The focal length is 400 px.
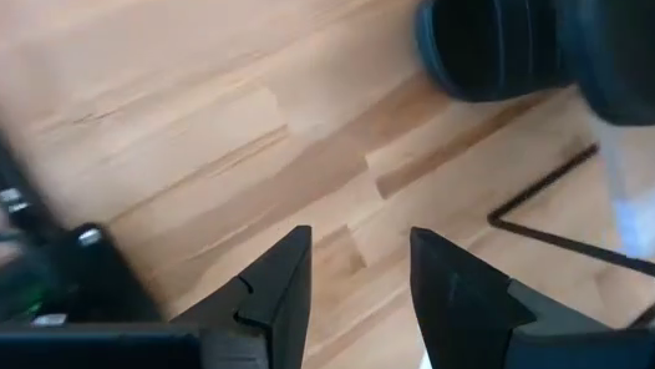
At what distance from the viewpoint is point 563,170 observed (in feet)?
1.430

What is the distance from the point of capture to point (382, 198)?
1.189 ft

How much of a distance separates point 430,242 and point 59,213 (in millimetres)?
275

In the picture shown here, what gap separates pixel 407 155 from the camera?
365 millimetres

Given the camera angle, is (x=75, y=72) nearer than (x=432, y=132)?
Yes

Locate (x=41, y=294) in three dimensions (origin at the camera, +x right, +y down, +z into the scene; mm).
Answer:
(-180, 69, 254)

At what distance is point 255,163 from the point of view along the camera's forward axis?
31.9 centimetres

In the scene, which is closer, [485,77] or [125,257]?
[125,257]

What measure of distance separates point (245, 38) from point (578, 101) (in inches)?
14.04

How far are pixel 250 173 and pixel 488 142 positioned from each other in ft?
0.769

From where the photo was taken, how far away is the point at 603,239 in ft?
1.547

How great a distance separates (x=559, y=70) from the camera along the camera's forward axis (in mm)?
358

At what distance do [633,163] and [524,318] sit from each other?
0.260 metres

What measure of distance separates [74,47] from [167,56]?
0.058m

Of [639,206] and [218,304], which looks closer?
[218,304]

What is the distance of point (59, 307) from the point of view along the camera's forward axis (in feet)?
0.814

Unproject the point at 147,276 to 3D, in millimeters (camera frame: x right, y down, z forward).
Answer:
(-135, 68, 303)

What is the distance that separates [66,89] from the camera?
0.881 feet

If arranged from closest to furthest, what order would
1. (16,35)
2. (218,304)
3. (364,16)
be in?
1. (218,304)
2. (16,35)
3. (364,16)

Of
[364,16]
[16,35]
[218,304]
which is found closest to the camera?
[218,304]

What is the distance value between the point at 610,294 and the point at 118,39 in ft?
1.919

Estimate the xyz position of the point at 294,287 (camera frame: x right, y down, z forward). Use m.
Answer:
(-0.006, 0.019, 0.074)

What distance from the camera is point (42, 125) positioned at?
267mm
